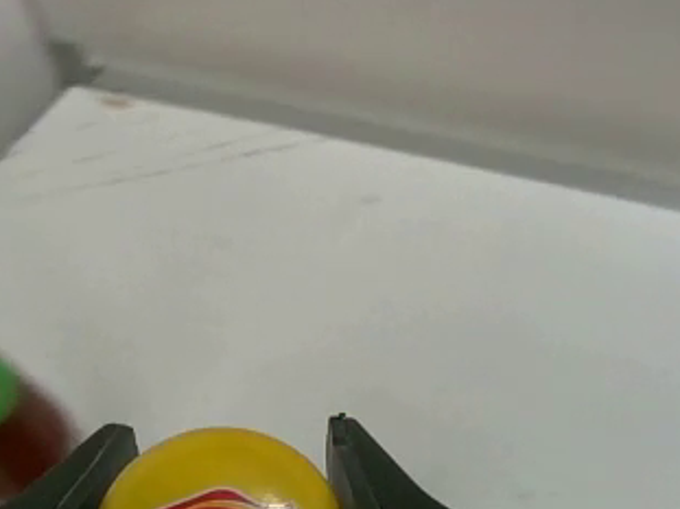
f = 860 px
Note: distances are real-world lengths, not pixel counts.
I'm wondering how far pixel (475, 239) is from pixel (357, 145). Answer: approximately 120 millimeters
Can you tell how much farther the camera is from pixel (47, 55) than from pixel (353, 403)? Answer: approximately 314 millimeters
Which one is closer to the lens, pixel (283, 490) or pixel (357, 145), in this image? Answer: pixel (283, 490)
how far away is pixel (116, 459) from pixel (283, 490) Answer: approximately 26 millimeters
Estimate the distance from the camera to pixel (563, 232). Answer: approximately 508 millimeters
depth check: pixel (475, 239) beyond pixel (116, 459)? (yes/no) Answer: yes
